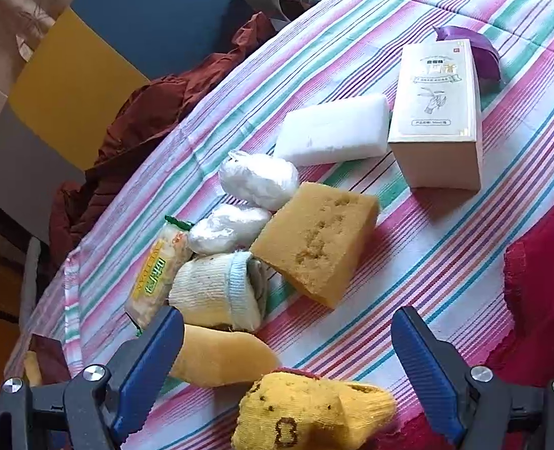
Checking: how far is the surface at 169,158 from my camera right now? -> 0.410 meters
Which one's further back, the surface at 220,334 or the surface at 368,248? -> the surface at 368,248
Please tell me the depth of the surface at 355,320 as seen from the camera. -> 0.183 meters
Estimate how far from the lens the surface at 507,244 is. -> 0.145 meters
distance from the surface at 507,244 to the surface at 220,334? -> 0.175 meters
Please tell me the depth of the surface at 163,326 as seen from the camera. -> 0.097 meters
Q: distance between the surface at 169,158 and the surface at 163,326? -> 0.355 meters
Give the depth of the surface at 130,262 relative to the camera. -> 0.363 meters
